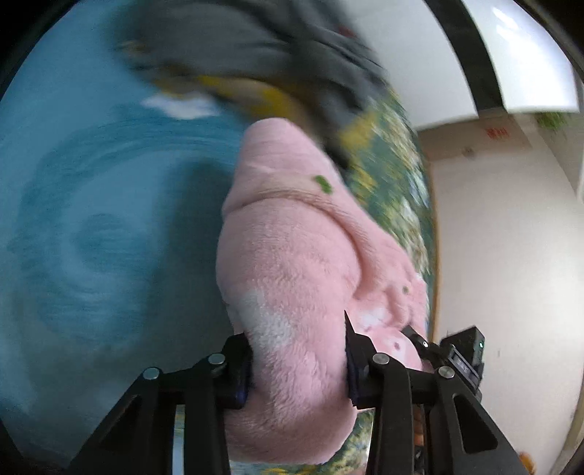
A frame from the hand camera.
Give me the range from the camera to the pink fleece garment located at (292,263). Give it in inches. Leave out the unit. 3.8
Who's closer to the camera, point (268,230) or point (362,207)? point (268,230)
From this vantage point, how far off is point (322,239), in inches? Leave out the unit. 4.4
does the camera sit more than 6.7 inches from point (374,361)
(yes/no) no
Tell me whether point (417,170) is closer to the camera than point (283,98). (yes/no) no
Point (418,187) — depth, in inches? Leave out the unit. 32.4
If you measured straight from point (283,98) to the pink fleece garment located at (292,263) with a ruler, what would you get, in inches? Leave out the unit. 8.0
